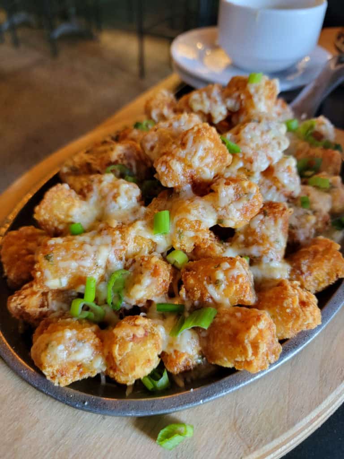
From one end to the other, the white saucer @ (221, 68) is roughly 12.6 centimeters.
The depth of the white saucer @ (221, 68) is 50.9 centimeters.
